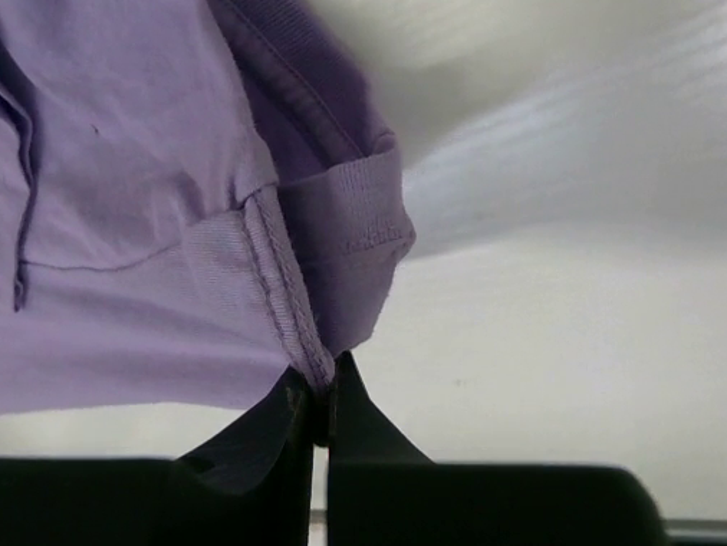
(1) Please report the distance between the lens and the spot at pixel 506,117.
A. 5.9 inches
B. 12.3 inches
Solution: A
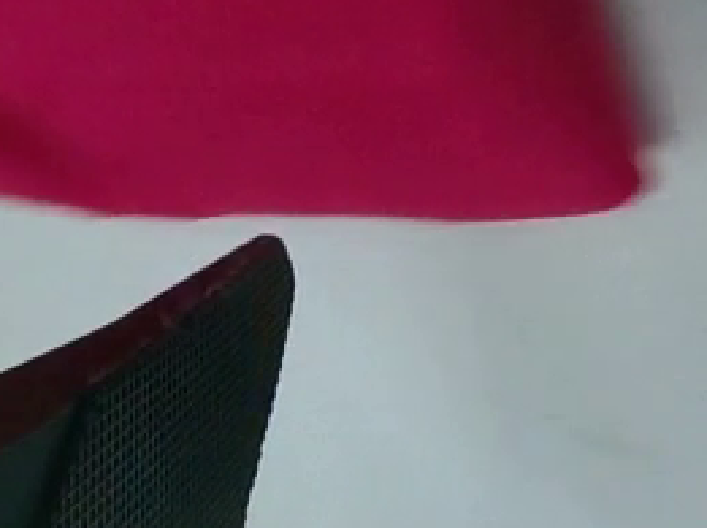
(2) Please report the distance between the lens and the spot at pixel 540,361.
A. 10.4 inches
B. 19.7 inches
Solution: A
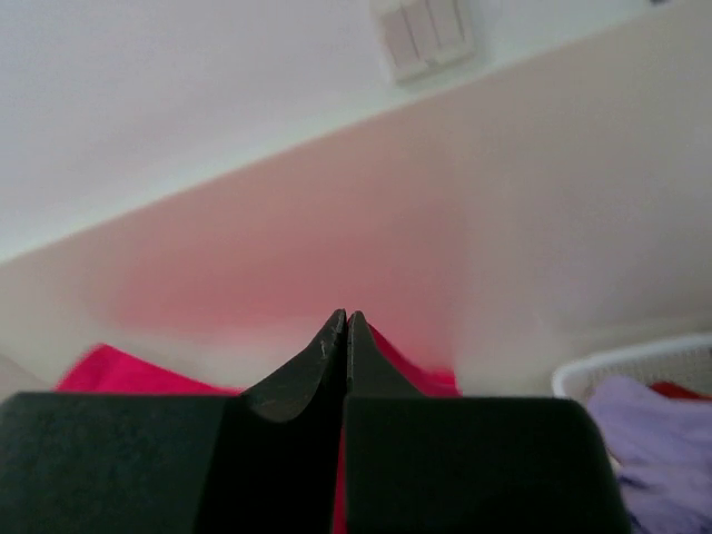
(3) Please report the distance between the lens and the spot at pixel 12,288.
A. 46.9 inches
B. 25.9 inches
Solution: B
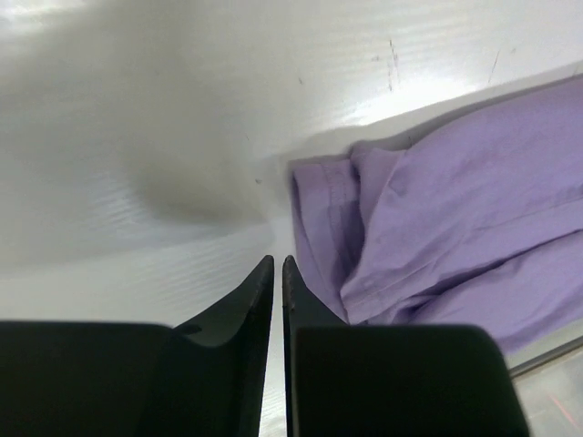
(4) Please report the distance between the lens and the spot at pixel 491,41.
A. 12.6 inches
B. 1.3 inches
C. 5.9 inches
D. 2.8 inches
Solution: C
